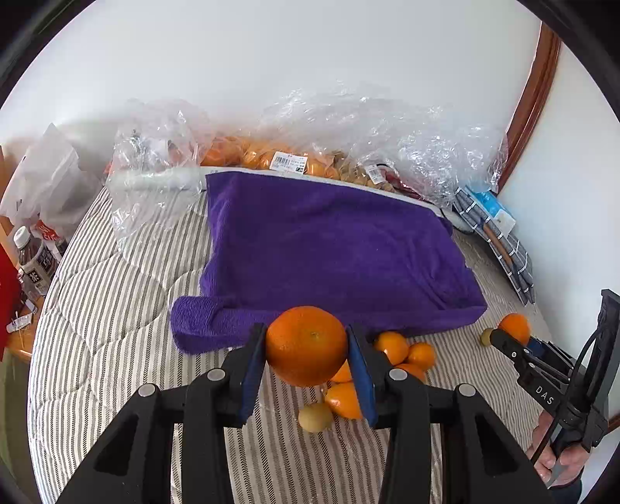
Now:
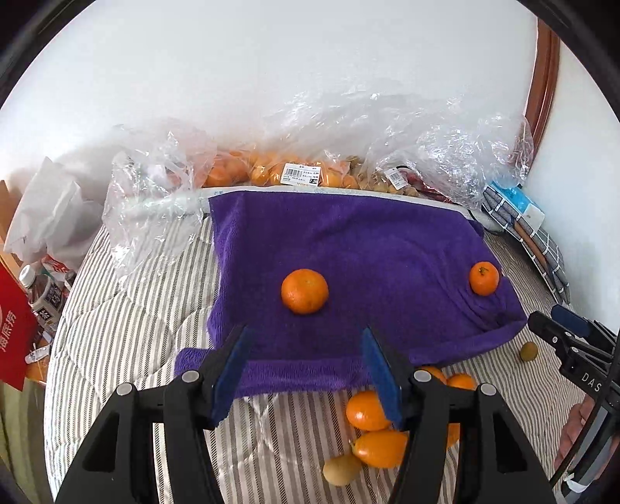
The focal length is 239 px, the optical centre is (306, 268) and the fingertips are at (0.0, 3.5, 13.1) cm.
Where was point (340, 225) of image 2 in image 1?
[321, 209]
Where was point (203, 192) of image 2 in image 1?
[201, 169]
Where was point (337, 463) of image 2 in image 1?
[311, 410]
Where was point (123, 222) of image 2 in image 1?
[126, 189]
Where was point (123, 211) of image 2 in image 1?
[127, 179]
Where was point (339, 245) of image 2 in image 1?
[319, 225]
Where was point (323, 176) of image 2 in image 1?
[309, 166]
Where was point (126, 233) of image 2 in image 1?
[128, 199]
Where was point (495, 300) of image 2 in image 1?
[458, 287]
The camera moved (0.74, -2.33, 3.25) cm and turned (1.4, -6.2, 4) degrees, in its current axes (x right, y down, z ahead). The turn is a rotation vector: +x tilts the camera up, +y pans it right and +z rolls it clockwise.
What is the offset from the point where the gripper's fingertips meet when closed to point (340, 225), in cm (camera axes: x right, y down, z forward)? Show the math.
Match in image 1: (321, 209)
Lens distortion: too large to triangulate
Depth by eye ≈ 28.4 cm
Right of the camera = (x - centre x) * depth / focal length = (340 - 306) * 28.4 / 239 = 4.0 cm
Down from the camera = (y - centre y) * depth / focal length = (225 - 268) * 28.4 / 239 = -5.1 cm
From the fingertips = (right, down, depth) - fingertips = (4.0, -5.1, 28.4) - (0.0, 3.5, 13.1) = (4.0, -8.6, 15.3) cm
Between the fingers? no
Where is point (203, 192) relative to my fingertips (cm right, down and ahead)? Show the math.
Match in image 1: (201, 169)
Lens distortion: too large to triangulate
Depth by eye ≈ 26.9 cm
Right of the camera ≈ -12.9 cm
Down from the camera ≈ -9.6 cm
From the fingertips = (right, down, depth) - fingertips = (-12.9, -9.6, 26.9) - (0.0, 3.5, 13.1) = (-12.9, -13.1, 13.8) cm
Between the fingers? no
